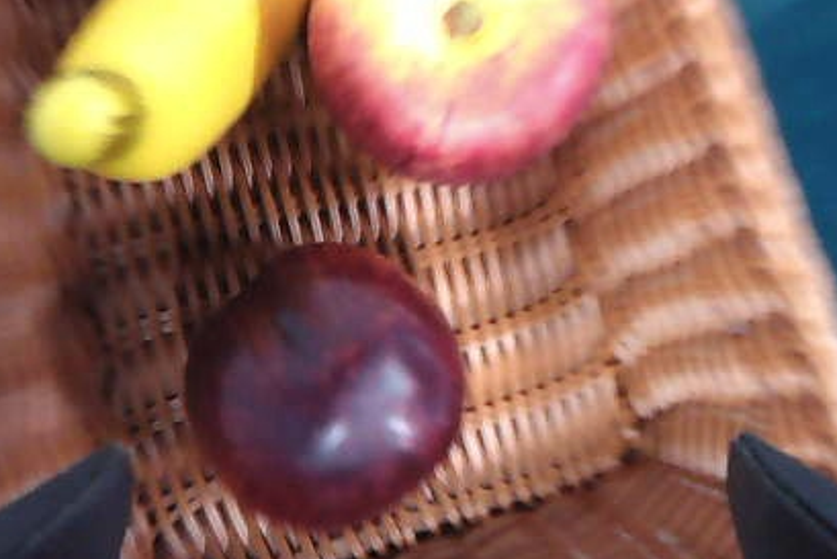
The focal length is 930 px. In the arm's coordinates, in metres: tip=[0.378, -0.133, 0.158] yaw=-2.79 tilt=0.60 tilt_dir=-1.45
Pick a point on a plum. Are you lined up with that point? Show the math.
Plum: at (326, 388)
Going straight down, the gripper lands at: (390, 464)
Gap right in the picture ≈ -0.013 m
Gap up in the picture ≈ 0.015 m
Picture right, in the arm's axes = (cos(yaw), sin(yaw)) = (cos(-2.79), sin(-2.79)) = (-0.939, -0.344)
Picture up, in the arm's axes = (-sin(yaw), cos(yaw)) = (0.344, -0.939)
Move = gap right × picture right + gap up × picture up = -0.013 × (-0.939, -0.344) + 0.015 × (0.344, -0.939) = (0.017, -0.010) m
New position = tip + move = (0.378, -0.133) + (0.017, -0.010) = (0.395, -0.143) m
Length of the move = √(0.017² + (-0.010)²) = 0.01972 m
Lined up (within 0.02 m)? 0.01972 < 0.02, so yes
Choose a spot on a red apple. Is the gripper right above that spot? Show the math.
Red apple: at (459, 23)
Going straight down, the gripper lands at: (390, 464)
Gap right in the picture ≈ 0.014 m
Gap up in the picture ≈ 0.091 m
Picture right, in the arm's axes = (cos(yaw), sin(yaw)) = (cos(-2.79), sin(-2.79)) = (-0.939, -0.344)
Picture up, in the arm's axes = (-sin(yaw), cos(yaw)) = (0.344, -0.939)
Move = gap right × picture right + gap up × picture up = 0.014 × (-0.939, -0.344) + 0.091 × (0.344, -0.939) = (0.018, -0.090) m
New position = tip + move = (0.378, -0.133) + (0.018, -0.090) = (0.396, -0.223) m
Length of the move = √(0.018² + (-0.090)²) = 0.092 m
Lined up (within 0.02 m)? 0.092 ≥ 0.02, so no
